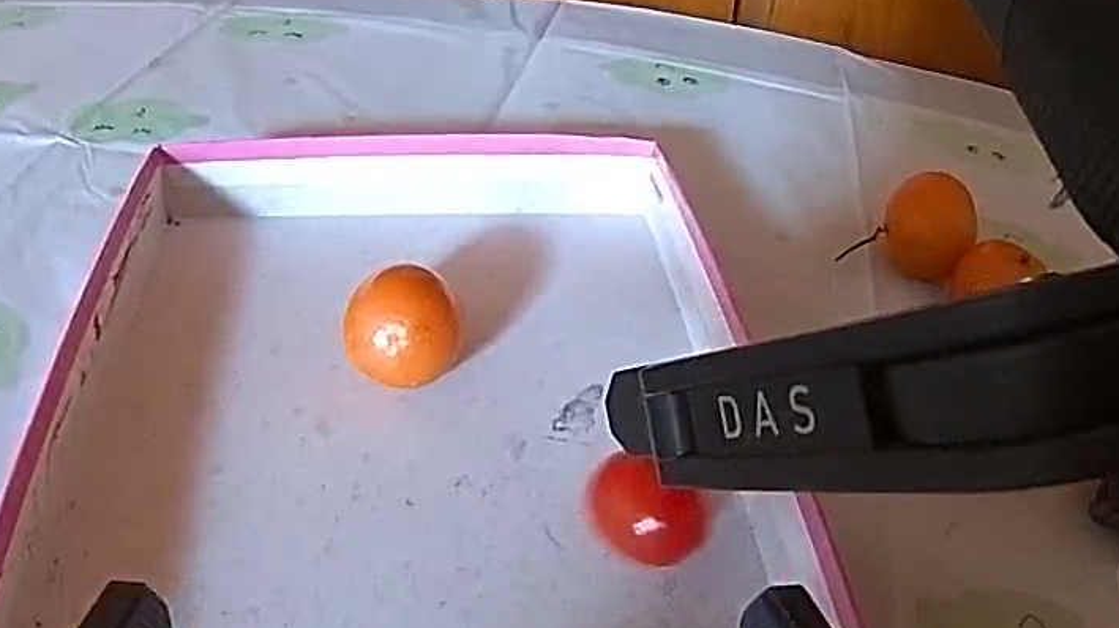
For a two-finger grasp, how wide is the orange @ (401, 321)? Round it.
=> Around 3 cm.
how far the small red tomato @ (647, 519) from the orange @ (401, 321)
Round it.
=> Around 9 cm.
Depth-wise, which is further back, the orange @ (401, 321) or the small red tomato @ (647, 519)?
=> The orange.
